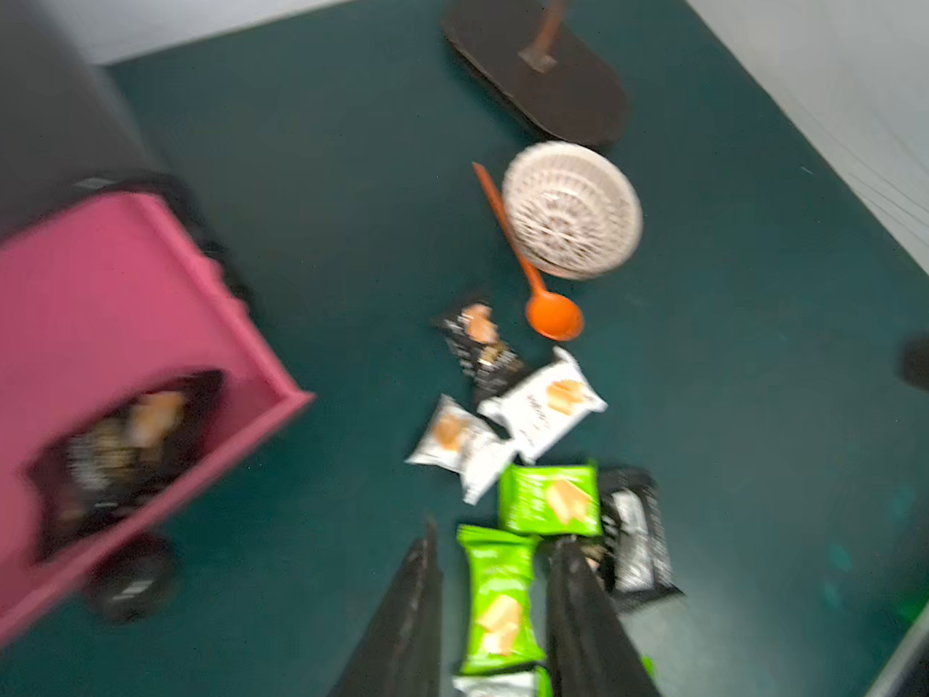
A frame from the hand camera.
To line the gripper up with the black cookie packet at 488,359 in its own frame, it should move 9mm to the left and 121mm down.
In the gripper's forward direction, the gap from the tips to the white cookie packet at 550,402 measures 234mm.
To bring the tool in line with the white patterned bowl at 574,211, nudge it right.
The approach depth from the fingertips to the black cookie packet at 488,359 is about 253mm.
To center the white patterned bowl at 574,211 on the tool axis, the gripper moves 65mm to the right and 36mm down.
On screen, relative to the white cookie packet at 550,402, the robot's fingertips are lower.
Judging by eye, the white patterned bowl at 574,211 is 416mm from the camera.
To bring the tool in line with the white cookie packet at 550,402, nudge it right.
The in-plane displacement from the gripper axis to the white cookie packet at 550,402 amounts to 39mm to the right and 144mm down.
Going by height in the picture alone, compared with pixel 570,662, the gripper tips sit higher.
